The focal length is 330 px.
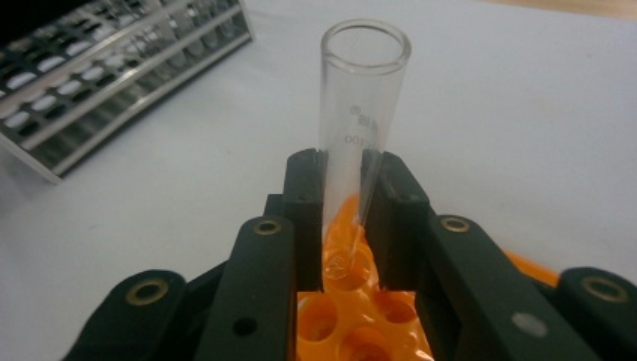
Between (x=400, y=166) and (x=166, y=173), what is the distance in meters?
0.219

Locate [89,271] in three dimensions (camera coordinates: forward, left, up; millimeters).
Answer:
(214, 151, -60)

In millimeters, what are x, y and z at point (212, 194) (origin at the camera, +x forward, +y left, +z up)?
(237, 76, -10)

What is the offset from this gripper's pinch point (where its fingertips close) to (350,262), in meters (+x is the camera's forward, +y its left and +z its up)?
(0.015, -0.004, -0.026)

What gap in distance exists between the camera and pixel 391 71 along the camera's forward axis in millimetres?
63

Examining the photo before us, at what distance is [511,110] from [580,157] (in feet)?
0.180

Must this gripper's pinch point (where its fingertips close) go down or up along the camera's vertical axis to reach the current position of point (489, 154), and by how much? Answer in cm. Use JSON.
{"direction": "up", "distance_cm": 2.4}

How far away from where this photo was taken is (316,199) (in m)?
0.079

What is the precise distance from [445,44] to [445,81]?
0.185ft

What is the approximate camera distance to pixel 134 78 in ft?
0.937

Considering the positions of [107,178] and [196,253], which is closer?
[196,253]

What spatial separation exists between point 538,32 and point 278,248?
33.4cm

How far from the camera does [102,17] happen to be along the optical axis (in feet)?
0.960

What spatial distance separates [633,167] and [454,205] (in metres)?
0.106

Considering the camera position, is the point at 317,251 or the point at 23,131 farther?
the point at 23,131

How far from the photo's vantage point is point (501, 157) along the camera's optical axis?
0.213 meters

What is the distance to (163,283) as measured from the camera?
0.198 feet

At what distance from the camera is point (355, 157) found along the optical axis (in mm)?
78

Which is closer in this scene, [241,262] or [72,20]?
[241,262]

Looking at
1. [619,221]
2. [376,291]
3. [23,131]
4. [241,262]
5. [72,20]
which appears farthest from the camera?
[72,20]

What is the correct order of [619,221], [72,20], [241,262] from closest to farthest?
1. [241,262]
2. [619,221]
3. [72,20]

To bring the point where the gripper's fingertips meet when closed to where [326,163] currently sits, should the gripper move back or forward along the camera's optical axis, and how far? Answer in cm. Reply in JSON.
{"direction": "back", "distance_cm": 3.0}

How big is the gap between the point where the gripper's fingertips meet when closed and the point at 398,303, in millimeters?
46

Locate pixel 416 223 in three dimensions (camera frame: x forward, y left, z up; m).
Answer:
(0.078, -0.024, -0.010)

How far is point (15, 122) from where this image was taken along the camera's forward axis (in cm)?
25.4

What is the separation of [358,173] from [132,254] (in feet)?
0.643

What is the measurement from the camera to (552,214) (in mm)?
182
